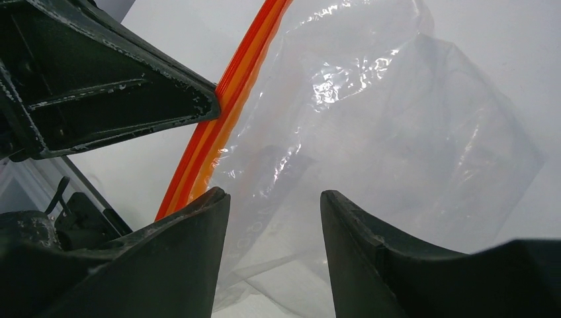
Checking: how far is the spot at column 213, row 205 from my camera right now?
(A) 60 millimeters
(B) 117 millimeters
B
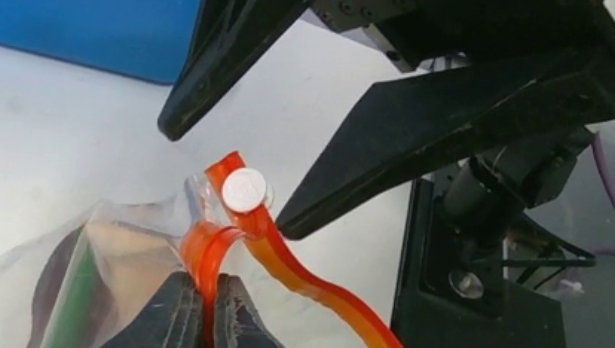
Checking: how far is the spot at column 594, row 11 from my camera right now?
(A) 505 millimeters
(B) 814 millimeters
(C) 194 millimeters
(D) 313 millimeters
C
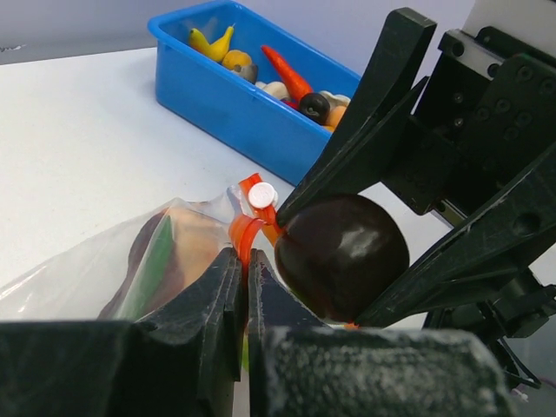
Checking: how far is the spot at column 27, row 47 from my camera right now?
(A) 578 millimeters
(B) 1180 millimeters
A
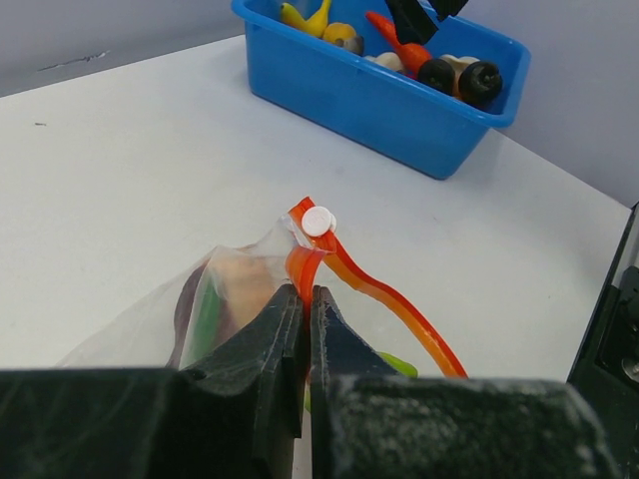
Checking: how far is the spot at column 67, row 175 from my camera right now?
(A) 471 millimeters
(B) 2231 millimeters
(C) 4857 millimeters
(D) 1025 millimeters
A
